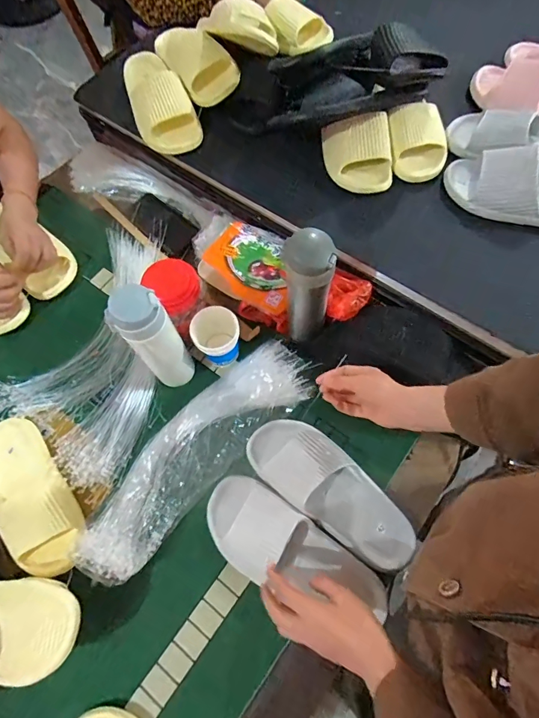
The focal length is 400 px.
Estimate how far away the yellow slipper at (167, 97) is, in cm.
76.1
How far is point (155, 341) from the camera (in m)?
0.542
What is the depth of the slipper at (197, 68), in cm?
74.9
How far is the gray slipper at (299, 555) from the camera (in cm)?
55.2
